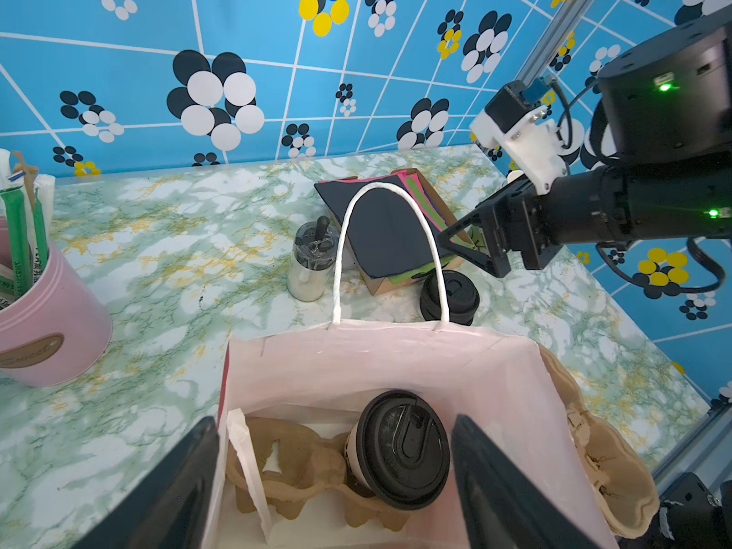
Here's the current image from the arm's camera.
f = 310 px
How far the fingers are from the coffee @ (398, 449)?
Roughly 8.3 in
What distance lies between the bag @ (398, 333) and the tips of the gripper?
Roughly 4.7 in
In camera terms, does the TCP go up or down to point at the pulp carrier @ (288, 456)?
Down
How far must the end effector move forward until its tips are level with the pulp carrier @ (288, 456)?
Roughly 6.1 in
What lateral offset do the fingertips have to make up to be aligned with the pulp carrier @ (288, 456)?
Left 1.9 in
